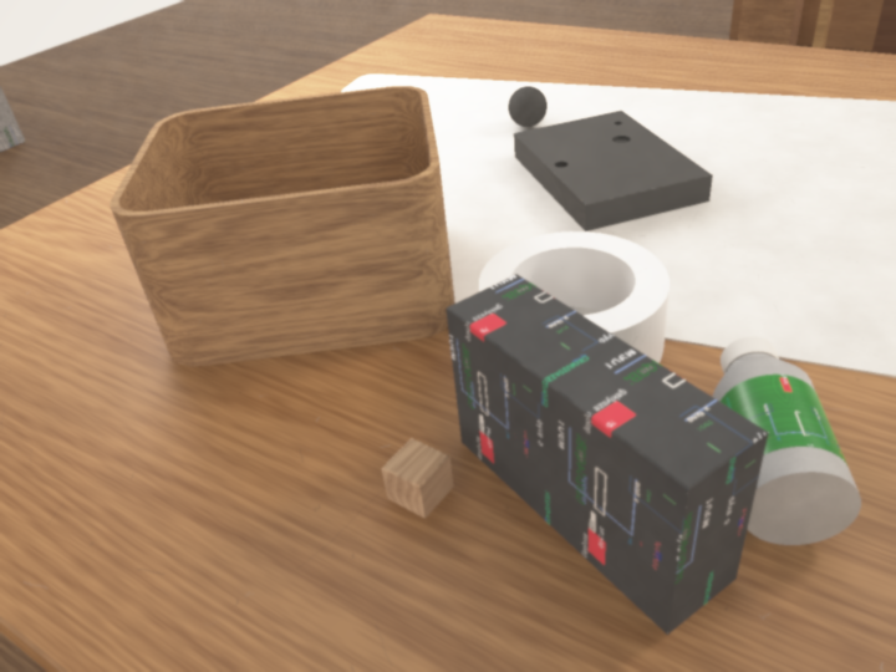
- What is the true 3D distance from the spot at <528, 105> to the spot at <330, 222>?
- ~365 millimetres
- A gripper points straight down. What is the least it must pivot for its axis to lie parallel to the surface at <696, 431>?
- ~90°
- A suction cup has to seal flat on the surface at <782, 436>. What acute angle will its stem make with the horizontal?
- ~75°
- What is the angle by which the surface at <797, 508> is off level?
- ~90°
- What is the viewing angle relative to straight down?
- ~53°
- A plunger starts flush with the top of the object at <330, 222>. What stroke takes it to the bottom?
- ~109 millimetres
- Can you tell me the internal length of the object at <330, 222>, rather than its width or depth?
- ~192 millimetres
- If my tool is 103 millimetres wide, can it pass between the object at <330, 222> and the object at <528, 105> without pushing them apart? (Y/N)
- Y
